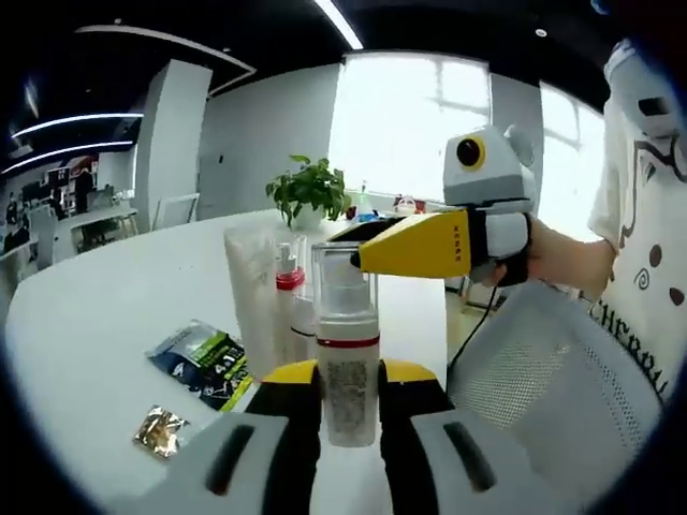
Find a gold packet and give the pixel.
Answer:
[161,431]

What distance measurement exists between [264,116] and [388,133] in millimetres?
1655

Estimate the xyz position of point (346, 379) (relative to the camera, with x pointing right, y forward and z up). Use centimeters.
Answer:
(-0.1, 9.1, -5.5)

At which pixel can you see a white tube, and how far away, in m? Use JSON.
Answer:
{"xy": [253, 306], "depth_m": 0.165}

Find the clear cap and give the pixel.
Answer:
(340, 279)

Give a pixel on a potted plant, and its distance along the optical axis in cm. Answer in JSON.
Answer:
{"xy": [309, 193], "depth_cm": 89.5}

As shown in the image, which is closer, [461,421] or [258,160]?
[461,421]

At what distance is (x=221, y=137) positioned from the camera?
269.5 centimetres

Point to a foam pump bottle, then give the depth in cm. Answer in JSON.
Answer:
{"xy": [349, 402], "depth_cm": 9.3}

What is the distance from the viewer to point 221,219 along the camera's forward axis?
109.2 cm

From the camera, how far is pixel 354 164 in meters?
2.364

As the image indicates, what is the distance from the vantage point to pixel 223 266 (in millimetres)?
519

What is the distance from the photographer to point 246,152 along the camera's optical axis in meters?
2.641

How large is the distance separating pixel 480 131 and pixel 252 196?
3066 millimetres

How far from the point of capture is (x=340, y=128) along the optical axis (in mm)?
2293

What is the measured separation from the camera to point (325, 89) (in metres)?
2.169

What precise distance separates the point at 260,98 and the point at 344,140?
1.459 meters

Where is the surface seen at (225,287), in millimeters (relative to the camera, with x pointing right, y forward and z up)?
(-257, 424, -63)

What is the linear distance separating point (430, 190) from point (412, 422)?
7.915ft

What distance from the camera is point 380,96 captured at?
2060mm

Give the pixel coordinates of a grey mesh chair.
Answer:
[547,370]

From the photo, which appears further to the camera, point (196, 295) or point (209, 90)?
point (209, 90)

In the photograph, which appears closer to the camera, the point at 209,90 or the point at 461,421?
the point at 461,421
